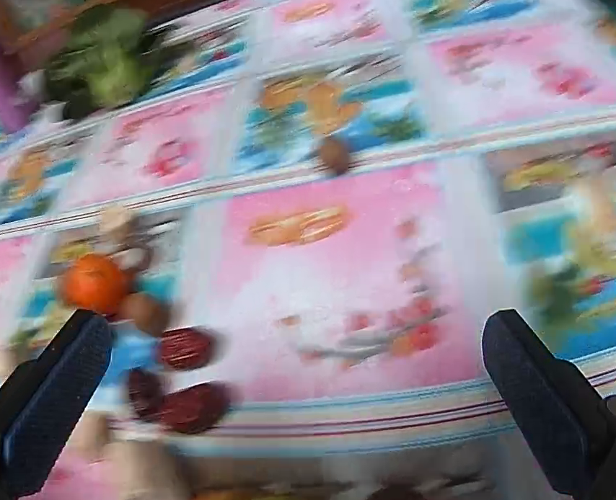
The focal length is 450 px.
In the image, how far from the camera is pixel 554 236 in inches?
7.26

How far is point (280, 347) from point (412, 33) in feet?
0.955

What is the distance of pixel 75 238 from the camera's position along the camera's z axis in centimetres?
28.3

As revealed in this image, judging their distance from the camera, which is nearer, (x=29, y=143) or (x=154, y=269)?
(x=154, y=269)

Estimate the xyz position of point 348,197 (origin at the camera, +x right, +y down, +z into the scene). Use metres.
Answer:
(0.022, -0.028, 0.238)

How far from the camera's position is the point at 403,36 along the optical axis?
0.343 meters

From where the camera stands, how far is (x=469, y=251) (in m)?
0.195

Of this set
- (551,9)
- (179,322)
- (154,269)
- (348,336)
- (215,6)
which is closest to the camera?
(348,336)

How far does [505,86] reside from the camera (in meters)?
0.263

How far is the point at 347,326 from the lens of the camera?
19.0 centimetres

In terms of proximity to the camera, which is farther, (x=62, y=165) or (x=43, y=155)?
(x=43, y=155)

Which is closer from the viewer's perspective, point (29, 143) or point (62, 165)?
point (62, 165)

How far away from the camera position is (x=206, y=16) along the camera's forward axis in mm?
485

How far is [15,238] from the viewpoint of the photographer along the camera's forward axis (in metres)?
0.308

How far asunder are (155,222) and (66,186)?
134 mm

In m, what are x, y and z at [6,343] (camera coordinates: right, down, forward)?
(-0.191, 0.068, 0.235)

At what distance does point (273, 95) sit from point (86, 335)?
278 mm

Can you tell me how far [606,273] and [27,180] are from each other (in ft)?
1.507

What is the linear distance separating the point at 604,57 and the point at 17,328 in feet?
1.481

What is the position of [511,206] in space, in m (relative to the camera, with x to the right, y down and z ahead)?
(0.100, -0.019, 0.203)

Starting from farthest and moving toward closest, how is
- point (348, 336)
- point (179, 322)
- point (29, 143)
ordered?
point (29, 143) > point (179, 322) > point (348, 336)

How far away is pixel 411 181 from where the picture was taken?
0.232 m

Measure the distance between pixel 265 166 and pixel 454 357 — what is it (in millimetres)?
167
